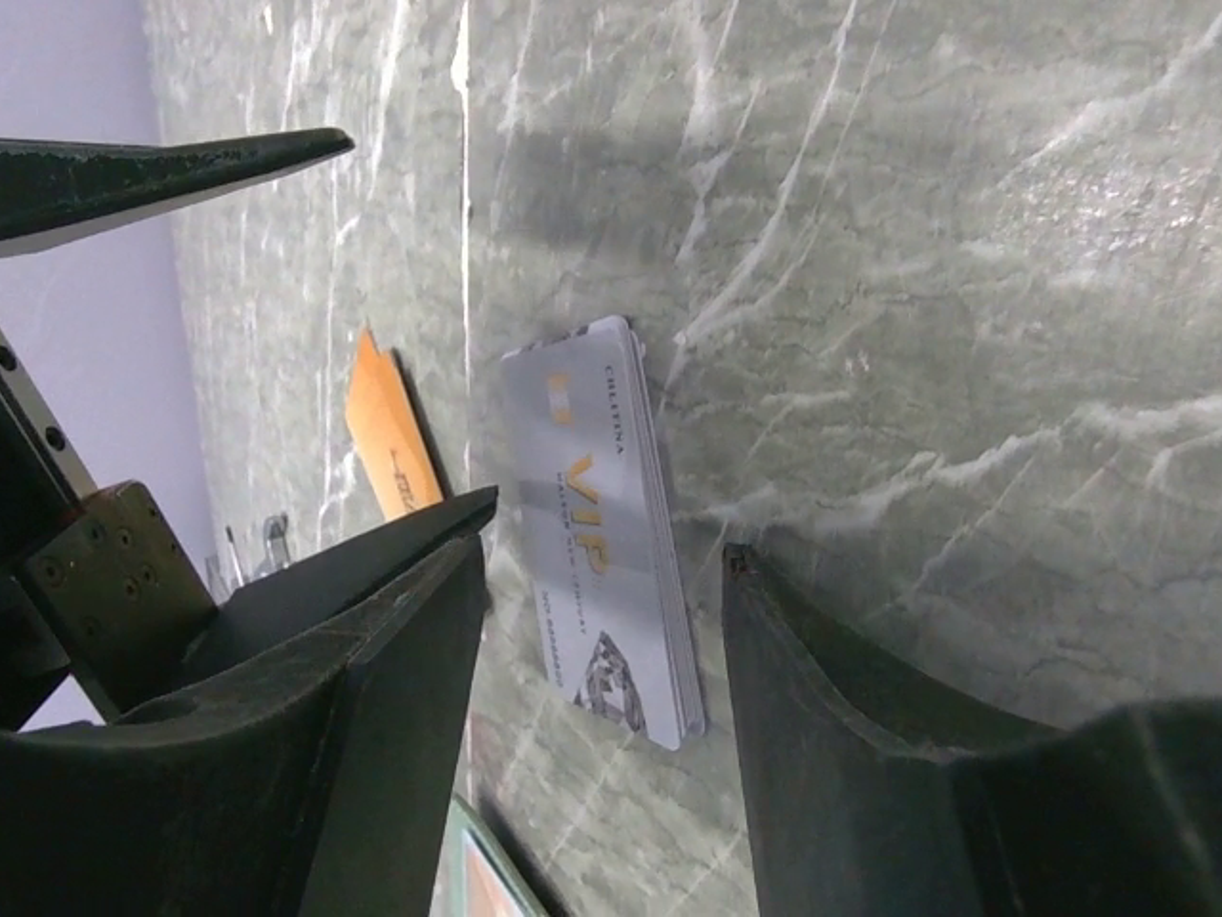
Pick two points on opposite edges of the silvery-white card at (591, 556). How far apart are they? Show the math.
Actual size ~ 8.8 cm
Edges: (561, 340), (615, 720)
Size in pixels = sqrt((615 - 561)**2 + (720 - 340)**2) = 384 px
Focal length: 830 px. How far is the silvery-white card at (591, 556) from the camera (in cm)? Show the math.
Depth = focal length * actual size / size in pixels = 830 * 8.8 / 384 = 19.0 cm
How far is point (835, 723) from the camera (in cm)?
7.0
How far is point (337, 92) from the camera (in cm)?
28.0
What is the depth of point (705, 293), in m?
0.148
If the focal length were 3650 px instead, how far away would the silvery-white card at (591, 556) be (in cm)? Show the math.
Depth = focal length * actual size / size in pixels = 3650 * 8.8 / 384 = 83.6 cm
